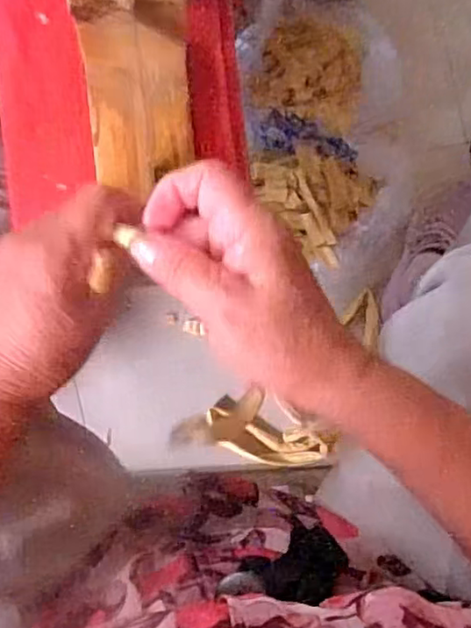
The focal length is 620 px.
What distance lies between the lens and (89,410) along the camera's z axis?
82.0cm

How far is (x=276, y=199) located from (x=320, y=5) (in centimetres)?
24.5

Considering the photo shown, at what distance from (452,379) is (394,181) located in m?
0.47

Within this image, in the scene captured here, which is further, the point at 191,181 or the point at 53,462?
the point at 53,462

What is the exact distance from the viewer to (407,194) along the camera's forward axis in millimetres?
809

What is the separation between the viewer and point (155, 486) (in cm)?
45.3

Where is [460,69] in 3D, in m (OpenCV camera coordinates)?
(0.342, -0.367, 0.952)

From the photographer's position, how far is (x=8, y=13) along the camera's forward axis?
410mm

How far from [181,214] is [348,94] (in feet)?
2.03

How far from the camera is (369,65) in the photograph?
0.83 meters

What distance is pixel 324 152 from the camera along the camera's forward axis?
32.39 inches

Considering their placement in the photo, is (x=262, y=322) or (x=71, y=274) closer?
(x=262, y=322)

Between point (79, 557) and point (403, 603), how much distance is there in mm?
242

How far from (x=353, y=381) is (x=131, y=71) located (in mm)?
241

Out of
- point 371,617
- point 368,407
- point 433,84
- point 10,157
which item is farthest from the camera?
point 433,84

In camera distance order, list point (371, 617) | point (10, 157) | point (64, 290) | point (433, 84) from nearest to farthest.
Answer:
point (371, 617) < point (64, 290) < point (10, 157) < point (433, 84)

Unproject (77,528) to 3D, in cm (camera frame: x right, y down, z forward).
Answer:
(-10.7, 14.7, 41.9)

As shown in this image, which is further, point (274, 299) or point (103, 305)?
point (103, 305)

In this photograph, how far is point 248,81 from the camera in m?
0.79

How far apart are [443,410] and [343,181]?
0.58 metres

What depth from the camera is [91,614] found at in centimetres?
34.5

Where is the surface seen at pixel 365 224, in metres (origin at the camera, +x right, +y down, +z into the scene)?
(0.172, -0.117, 0.818)

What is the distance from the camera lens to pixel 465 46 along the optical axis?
96.6cm
